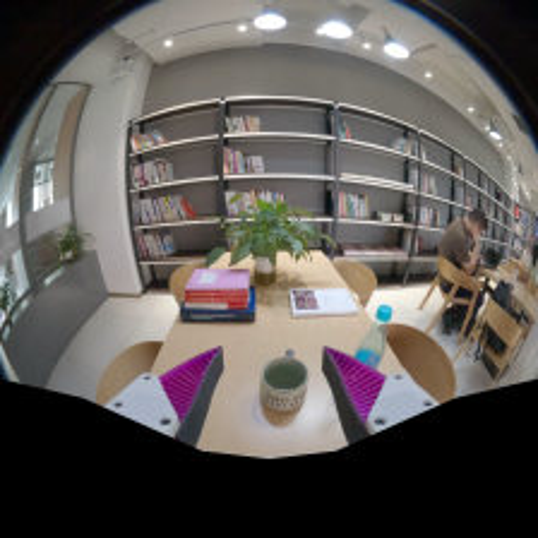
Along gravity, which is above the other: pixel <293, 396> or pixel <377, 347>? Pixel <377, 347>.
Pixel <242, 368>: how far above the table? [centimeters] 0.0 cm.
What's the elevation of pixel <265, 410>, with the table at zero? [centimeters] 0.0 cm.
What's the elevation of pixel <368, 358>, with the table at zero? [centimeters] 12.8 cm.
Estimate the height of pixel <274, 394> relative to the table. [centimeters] 7.8 cm.
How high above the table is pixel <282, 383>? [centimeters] 1.6 cm.
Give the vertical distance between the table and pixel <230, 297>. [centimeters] 8.7 cm.
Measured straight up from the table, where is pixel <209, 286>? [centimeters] 11.7 cm.
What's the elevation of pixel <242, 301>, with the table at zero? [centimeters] 7.2 cm.
